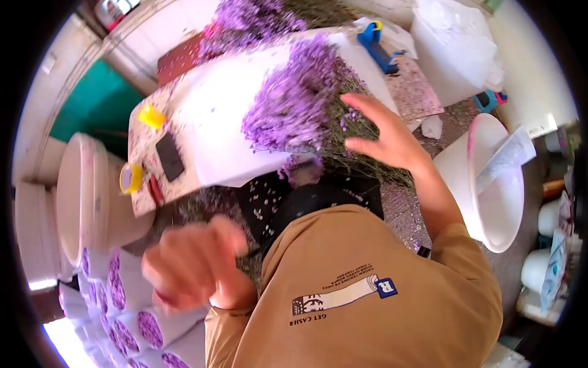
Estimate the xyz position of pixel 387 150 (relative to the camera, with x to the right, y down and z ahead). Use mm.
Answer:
(132, -63, 262)

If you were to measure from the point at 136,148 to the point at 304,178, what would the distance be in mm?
682

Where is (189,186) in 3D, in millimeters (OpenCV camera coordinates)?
(-327, -15, 485)

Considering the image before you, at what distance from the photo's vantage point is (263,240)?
21.07 inches

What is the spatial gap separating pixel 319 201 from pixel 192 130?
439 millimetres

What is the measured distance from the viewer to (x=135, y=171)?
1.578 feet

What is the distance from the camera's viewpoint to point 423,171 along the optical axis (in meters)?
0.25

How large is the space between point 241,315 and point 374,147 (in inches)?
14.04

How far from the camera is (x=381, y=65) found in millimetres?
507

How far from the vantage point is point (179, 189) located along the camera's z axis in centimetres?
48.9

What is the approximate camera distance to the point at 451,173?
2.603ft

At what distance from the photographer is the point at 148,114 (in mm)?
423

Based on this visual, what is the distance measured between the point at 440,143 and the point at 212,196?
170.8cm

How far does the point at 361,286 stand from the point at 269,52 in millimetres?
710

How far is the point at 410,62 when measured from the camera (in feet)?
1.75

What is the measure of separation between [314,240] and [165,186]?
490 millimetres

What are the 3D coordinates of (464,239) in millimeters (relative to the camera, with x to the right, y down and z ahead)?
(288, 84, 230)

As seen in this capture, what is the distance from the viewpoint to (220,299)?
0.901 ft
